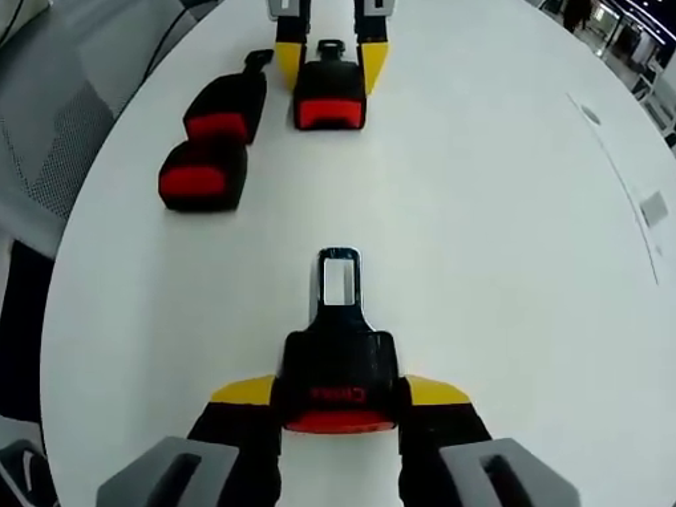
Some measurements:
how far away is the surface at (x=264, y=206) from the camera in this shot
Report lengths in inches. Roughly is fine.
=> 7 inches
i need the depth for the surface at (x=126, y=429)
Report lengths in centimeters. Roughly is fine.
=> 11 centimeters
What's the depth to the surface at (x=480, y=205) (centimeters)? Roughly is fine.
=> 18 centimeters
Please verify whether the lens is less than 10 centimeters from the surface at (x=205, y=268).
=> nope
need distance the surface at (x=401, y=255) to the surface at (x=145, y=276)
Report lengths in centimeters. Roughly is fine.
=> 16 centimeters
